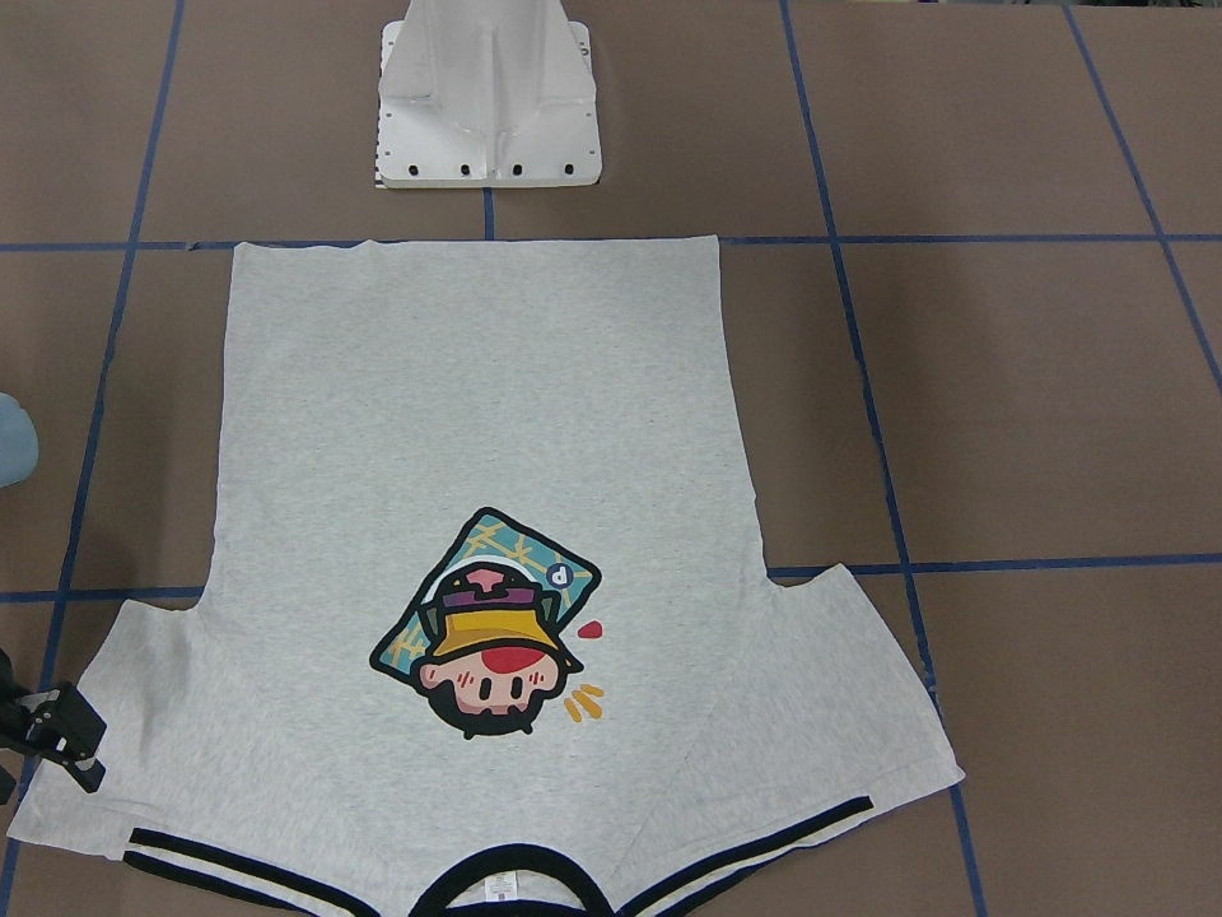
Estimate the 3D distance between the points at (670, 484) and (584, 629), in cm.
17.2
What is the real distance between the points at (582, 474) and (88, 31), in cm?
86.7
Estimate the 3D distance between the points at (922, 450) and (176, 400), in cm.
77.2
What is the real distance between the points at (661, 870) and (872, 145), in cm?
86.8
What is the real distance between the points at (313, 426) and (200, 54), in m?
0.56
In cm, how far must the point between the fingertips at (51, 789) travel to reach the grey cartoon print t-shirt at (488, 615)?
37.5
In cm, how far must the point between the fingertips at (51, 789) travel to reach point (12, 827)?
6.8
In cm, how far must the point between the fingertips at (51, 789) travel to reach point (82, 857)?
7.1
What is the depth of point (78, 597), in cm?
81.3
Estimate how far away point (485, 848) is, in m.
0.73
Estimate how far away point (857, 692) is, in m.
0.81
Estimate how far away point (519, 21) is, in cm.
92.7
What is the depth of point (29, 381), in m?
0.90
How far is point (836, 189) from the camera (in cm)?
105.8
